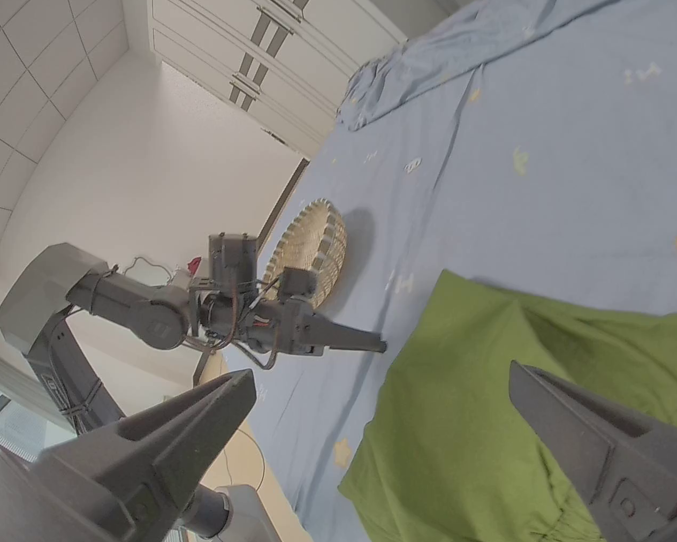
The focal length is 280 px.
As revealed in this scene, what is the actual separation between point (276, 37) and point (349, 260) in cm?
147.3

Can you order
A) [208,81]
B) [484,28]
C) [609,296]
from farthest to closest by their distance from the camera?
1. [208,81]
2. [484,28]
3. [609,296]

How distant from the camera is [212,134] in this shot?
3.075 meters

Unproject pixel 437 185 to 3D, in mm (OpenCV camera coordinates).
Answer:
(157, -136, 410)

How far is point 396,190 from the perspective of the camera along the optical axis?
0.501m

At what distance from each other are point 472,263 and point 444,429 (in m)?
0.179

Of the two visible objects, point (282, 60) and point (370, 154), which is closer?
point (370, 154)

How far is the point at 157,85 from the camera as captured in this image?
2725mm

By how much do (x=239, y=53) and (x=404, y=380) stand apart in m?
2.020

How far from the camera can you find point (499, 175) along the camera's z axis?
310 mm

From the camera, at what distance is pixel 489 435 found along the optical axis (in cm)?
19.4

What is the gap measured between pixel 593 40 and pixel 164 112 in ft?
13.057

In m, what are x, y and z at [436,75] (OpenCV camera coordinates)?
(0.239, -0.492, 0.568)

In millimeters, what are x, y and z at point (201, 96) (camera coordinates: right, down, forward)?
(-1800, -2118, 2934)

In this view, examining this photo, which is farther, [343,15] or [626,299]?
[343,15]

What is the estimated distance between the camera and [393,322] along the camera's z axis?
1.194 feet

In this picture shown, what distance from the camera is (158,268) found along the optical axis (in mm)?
3071

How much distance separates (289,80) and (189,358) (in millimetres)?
3255

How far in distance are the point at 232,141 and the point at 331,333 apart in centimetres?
361.1

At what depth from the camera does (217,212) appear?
3280mm

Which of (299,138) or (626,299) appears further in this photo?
(299,138)

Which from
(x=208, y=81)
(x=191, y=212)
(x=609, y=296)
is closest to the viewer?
(x=609, y=296)

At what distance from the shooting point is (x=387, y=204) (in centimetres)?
51.2
